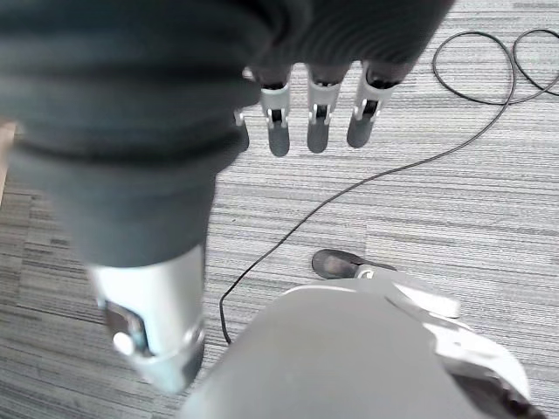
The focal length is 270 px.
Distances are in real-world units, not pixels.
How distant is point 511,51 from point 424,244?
42.5 centimetres

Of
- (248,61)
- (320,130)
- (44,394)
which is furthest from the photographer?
(44,394)

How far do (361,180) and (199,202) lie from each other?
0.568m

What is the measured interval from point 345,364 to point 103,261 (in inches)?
4.20

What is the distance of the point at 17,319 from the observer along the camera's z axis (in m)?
0.727

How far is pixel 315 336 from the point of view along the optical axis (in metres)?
0.134

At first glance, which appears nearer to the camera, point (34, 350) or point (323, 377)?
point (323, 377)

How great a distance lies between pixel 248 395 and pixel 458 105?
674mm

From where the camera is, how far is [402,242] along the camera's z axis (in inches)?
22.08

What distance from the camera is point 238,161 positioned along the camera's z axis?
25.12 inches

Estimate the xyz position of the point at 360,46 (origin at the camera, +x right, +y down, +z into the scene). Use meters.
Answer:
(0.026, -0.049, 0.076)

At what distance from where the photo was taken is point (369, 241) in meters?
0.573

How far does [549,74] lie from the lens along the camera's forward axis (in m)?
0.526

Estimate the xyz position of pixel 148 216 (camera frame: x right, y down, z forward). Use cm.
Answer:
(-2.6, -0.1, 6.0)

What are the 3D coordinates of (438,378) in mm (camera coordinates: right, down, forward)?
(81, 73, 130)

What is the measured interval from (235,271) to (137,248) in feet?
1.876

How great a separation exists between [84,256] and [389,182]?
596 mm

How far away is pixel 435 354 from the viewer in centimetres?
16.2

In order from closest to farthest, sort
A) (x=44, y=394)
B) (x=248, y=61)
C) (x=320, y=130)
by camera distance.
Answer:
(x=248, y=61) → (x=320, y=130) → (x=44, y=394)

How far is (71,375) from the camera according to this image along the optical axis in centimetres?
67.6

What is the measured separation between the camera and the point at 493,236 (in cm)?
52.9

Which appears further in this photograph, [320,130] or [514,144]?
[514,144]
